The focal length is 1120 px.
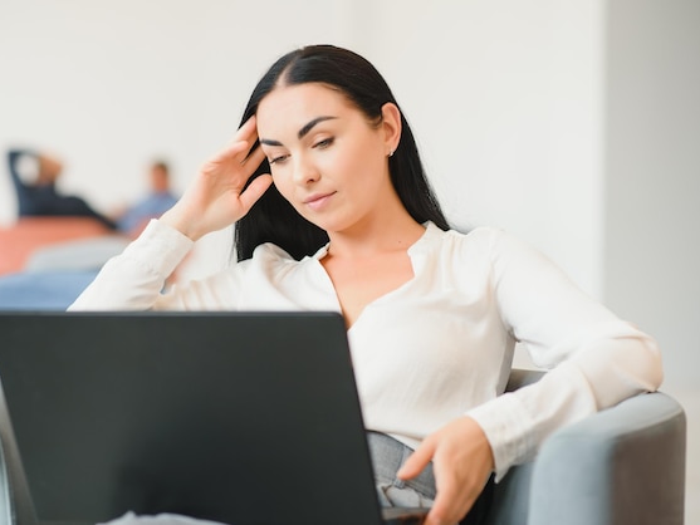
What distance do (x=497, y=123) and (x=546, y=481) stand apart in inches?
213

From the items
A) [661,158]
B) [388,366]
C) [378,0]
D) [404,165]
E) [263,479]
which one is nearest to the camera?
[263,479]

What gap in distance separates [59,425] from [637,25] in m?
5.04

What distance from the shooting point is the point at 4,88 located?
24.8 feet

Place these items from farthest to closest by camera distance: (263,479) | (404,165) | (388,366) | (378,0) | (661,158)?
(378,0)
(661,158)
(404,165)
(388,366)
(263,479)

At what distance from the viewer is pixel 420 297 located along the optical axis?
5.67 feet

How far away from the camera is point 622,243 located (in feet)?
19.3

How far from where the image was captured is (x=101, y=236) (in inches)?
306

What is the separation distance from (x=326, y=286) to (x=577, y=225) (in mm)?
4382

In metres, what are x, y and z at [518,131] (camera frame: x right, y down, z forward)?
(0.97, -0.75, 6.44)

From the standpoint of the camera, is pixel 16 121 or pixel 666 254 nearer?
pixel 666 254

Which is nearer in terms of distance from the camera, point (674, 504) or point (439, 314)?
point (674, 504)

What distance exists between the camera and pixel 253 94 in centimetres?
187

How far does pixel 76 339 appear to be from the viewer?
1.27 metres

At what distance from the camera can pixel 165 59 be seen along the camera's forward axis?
7689 millimetres

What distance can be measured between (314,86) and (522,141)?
477 centimetres

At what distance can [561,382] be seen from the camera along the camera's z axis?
1437 millimetres

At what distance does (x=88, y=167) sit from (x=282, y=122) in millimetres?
6109

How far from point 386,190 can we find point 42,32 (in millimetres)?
6221

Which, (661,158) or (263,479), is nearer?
(263,479)

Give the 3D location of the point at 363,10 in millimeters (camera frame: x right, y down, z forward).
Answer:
(90, -1636, 7274)

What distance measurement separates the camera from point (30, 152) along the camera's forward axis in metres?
7.61

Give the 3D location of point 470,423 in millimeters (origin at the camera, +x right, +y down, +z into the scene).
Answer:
(143, 192, 1330)
